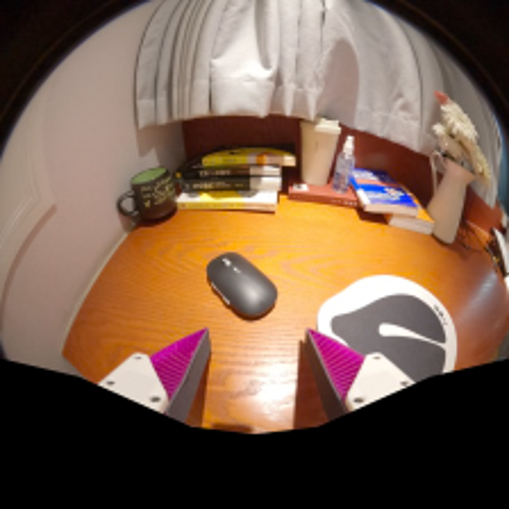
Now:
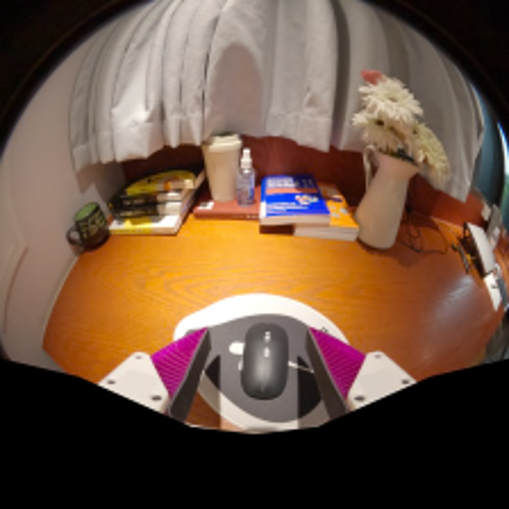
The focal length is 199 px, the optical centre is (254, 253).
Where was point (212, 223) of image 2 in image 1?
[306, 206]
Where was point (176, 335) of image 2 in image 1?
[320, 321]
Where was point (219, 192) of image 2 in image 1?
[313, 174]
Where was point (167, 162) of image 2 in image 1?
[241, 140]
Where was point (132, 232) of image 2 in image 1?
[213, 207]
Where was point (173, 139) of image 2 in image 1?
[288, 108]
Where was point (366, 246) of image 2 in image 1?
[438, 240]
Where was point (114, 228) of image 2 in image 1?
[185, 201]
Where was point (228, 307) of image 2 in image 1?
[363, 289]
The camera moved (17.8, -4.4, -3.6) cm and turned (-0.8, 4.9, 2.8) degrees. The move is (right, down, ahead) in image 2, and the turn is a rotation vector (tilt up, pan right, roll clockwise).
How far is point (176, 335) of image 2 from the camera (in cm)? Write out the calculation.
Match in image 1: (320, 321)
Lens distortion: too large to triangulate
Depth ≈ 26.1 cm
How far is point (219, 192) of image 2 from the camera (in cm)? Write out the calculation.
Match in image 1: (313, 174)
Lens distortion: too large to triangulate
Depth ≈ 46.4 cm
